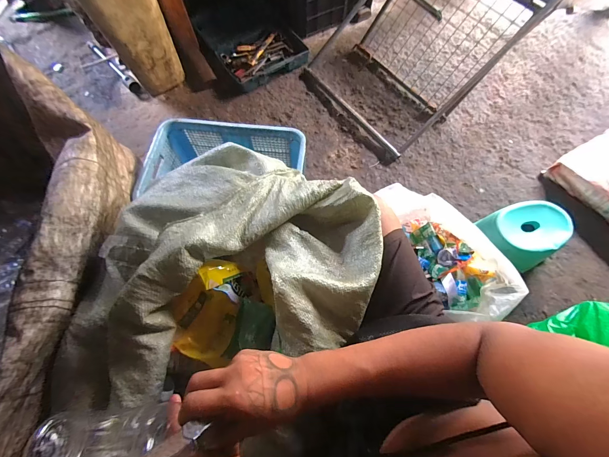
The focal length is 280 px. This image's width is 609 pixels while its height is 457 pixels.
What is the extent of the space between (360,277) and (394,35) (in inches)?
60.17

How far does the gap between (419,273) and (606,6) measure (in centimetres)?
212.2

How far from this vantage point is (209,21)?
1362mm

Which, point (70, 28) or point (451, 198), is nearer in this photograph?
point (451, 198)

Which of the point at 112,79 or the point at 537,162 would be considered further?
the point at 112,79

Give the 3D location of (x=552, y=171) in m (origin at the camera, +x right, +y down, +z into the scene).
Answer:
(1.009, -0.232, 1.143)

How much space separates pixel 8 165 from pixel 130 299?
2.723 ft

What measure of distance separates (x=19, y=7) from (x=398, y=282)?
94.80 inches

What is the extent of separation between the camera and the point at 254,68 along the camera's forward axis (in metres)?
1.405

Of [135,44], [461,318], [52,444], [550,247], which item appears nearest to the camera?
[52,444]

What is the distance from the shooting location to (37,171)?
0.914 m

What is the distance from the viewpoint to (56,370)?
20.29 inches

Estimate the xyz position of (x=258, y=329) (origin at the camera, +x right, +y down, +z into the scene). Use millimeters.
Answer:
(-79, 177, 491)

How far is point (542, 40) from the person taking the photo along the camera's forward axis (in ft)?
4.996

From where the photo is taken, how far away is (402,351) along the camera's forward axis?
324 mm

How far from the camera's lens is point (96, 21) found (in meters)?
1.070

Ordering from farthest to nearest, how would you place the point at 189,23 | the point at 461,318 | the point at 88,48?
the point at 88,48
the point at 189,23
the point at 461,318

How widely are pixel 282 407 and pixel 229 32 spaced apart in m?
1.665

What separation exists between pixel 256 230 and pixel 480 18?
1.430 meters

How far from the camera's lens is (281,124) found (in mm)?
1370

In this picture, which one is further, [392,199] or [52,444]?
[392,199]

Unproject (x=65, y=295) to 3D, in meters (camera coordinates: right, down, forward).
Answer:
(-0.442, 0.125, 0.521)

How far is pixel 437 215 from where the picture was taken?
2.937ft
